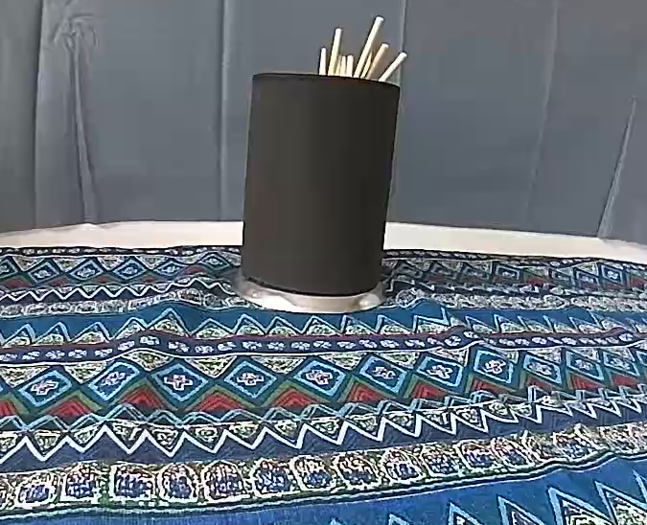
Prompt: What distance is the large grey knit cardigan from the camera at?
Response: Not in frame

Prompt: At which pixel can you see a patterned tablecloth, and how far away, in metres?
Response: column 324, row 438, 0.253 meters

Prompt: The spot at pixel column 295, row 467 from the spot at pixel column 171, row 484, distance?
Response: ~0.051 meters

